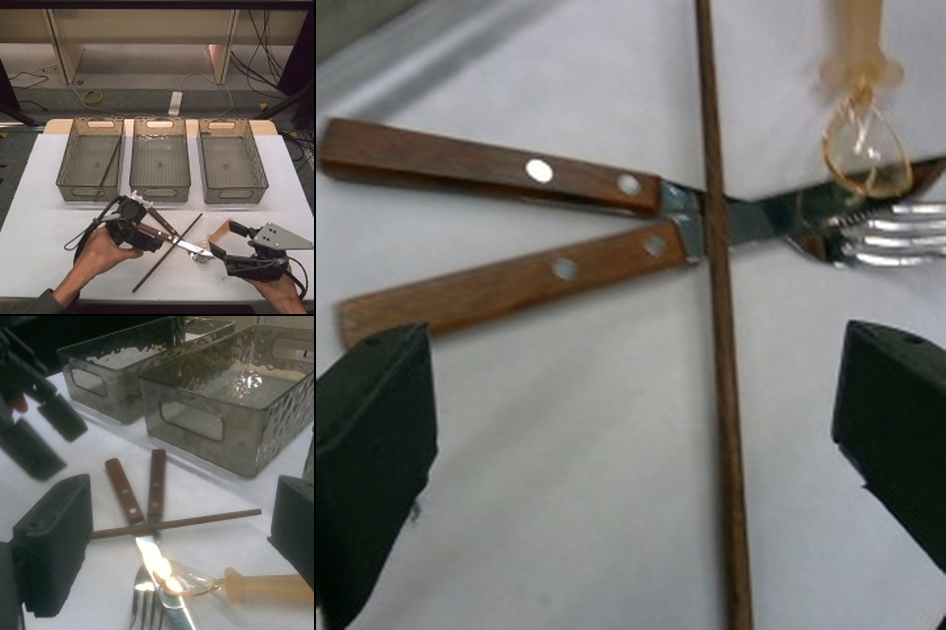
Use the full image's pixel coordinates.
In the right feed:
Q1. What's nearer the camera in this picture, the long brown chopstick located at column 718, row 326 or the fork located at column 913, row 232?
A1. Of the long brown chopstick located at column 718, row 326 and the fork located at column 913, row 232, the shallower in depth is the long brown chopstick.

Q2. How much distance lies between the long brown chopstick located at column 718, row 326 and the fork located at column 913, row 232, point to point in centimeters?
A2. distance from the long brown chopstick located at column 718, row 326 to the fork located at column 913, row 232 is roughly 8.2 centimetres

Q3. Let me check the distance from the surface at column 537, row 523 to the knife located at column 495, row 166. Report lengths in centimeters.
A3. Taking depth into account, the surface at column 537, row 523 and the knife located at column 495, row 166 are 10.0 centimetres apart.

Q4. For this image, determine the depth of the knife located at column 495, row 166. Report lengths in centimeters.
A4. The distance from the camera to the knife located at column 495, row 166 is 16.2 centimetres.

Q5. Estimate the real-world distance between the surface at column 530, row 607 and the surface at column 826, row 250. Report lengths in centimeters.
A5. Measured point to point, the surface at column 530, row 607 and the surface at column 826, row 250 are 14.0 centimetres apart.

